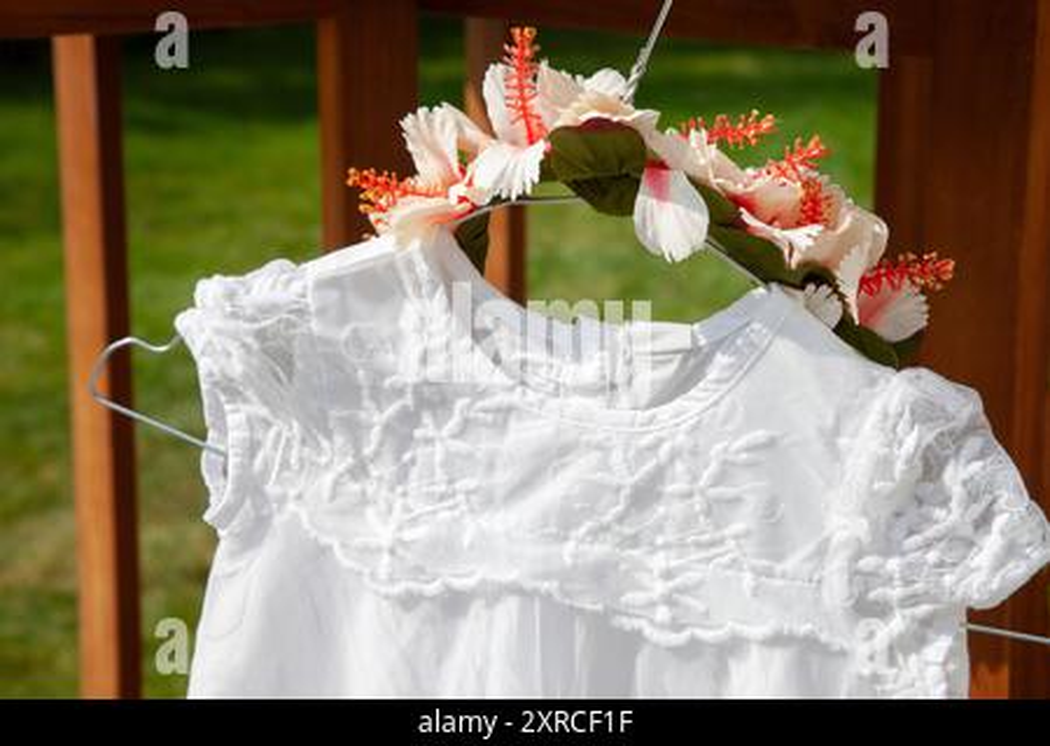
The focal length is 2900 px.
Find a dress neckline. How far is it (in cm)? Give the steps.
Position in the image: (572, 376)
Edges: (418, 315), (745, 371)
Size in the image = sqrt((745 - 418)**2 + (371 - 315)**2) = 332 px
Physical size ~ 13.4 cm
Distance from the camera = focal length * physical size / size in the image = 2900 * 13.4 / 332 = 117.0 cm
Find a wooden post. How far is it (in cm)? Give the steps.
Position in the image: (85, 343)
Edges: (85, 36), (113, 693)
Size in the image = sqrt((113 - 85)**2 + (693 - 36)**2) = 658 px
Physical size ~ 40.5 cm
Distance from the camera = focal length * physical size / size in the image = 2900 * 40.5 / 658 = 178.5 cm
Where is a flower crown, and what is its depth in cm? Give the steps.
Position in the image: (656, 192)
Edges: (404, 117), (950, 276)
Size in the image = sqrt((950 - 404)**2 + (276 - 117)**2) = 569 px
Physical size ~ 22.3 cm
Distance from the camera = focal length * physical size / size in the image = 2900 * 22.3 / 569 = 113.7 cm
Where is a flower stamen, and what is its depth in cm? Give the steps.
Position in the image: (523, 82)
Edges: (519, 29), (530, 143)
Size in the image = sqrt((530 - 519)**2 + (143 - 29)**2) = 115 px
Physical size ~ 4.5 cm
Distance from the camera = focal length * physical size / size in the image = 2900 * 4.5 / 115 = 113.5 cm
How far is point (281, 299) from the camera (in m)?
1.206
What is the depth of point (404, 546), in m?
1.200
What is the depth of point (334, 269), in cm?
119.1
